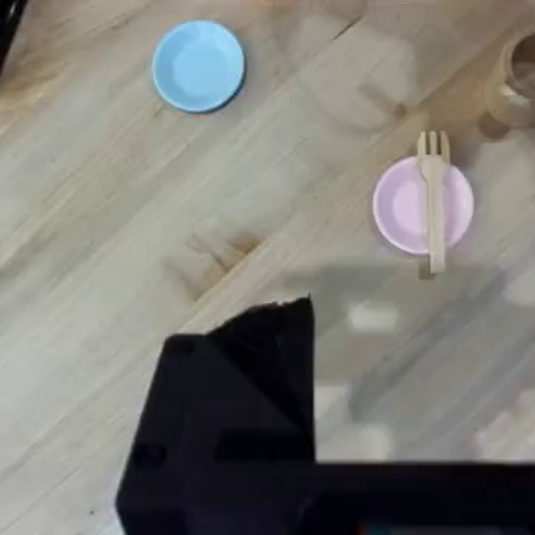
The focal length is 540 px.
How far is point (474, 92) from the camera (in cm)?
44.7
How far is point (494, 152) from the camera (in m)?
0.44
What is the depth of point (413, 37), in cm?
45.5
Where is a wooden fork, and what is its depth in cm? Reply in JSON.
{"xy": [433, 158], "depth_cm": 42.8}
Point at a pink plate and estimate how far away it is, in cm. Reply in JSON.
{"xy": [400, 187], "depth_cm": 44.0}
